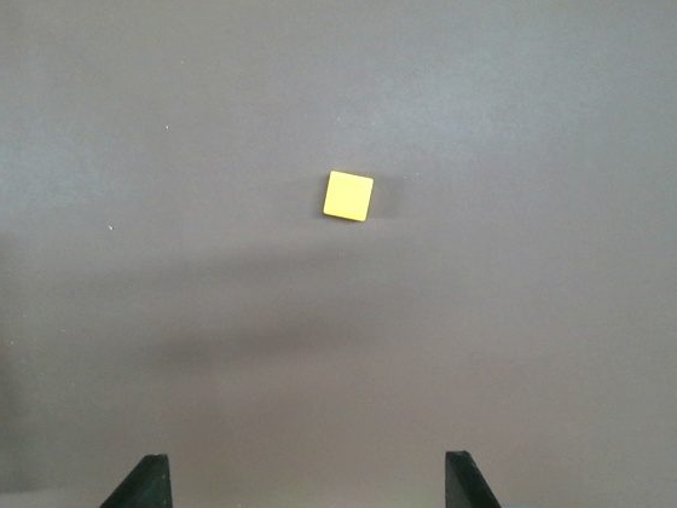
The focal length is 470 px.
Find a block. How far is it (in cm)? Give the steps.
Location: (348, 196)
Edge pixels: (343, 218), (352, 174)
Apparent span = √((352 − 343)² + (218 − 174)²) = 45 px
Actual span ≈ 5.1 cm
Depth = focal length × actual span ÷ apparent span = 470 × 5.1 ÷ 45 = 53.3 cm
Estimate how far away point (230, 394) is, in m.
0.661
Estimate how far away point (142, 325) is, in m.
0.644
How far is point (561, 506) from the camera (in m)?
0.676
